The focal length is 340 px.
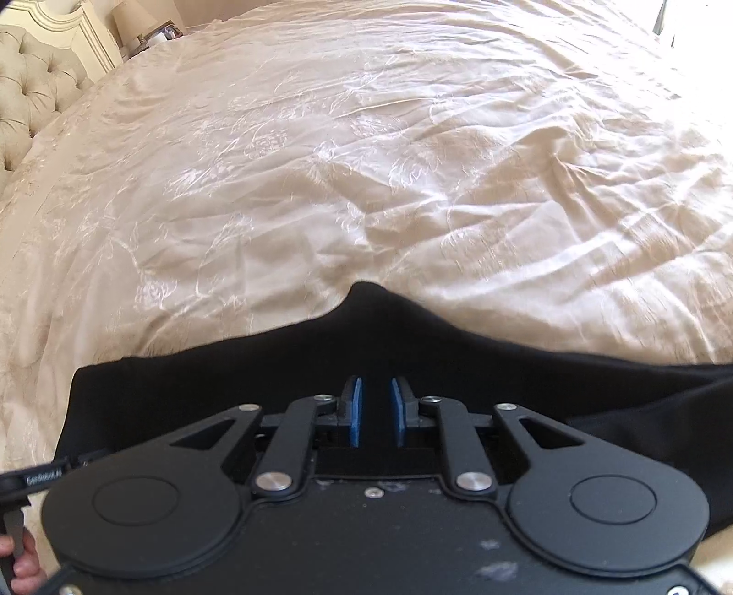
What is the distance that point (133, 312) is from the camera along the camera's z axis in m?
0.264

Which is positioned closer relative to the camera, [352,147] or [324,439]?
[324,439]

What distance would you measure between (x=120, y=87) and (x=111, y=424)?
0.958 metres

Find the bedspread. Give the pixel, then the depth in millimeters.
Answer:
(366, 160), 295 millimeters

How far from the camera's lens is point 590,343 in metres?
0.192

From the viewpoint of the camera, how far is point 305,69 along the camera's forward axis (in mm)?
446

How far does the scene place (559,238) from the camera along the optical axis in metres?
0.236

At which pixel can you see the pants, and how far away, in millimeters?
(228, 380), 206 millimeters

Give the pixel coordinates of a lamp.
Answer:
(133, 23)

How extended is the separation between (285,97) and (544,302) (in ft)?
1.366

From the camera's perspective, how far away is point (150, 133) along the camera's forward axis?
462 mm

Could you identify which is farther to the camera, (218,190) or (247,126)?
(247,126)

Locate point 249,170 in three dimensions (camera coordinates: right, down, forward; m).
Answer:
(-0.132, -0.136, 0.322)

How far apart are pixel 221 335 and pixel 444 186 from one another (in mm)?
216

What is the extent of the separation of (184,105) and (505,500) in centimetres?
70.7

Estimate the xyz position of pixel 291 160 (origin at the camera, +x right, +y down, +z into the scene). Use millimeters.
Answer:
(-84, -141, 314)

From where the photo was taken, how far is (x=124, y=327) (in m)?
0.259

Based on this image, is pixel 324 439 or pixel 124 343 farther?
pixel 124 343

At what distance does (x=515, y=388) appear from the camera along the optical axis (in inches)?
7.03

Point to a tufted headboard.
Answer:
(32, 100)

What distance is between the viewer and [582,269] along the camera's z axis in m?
0.219
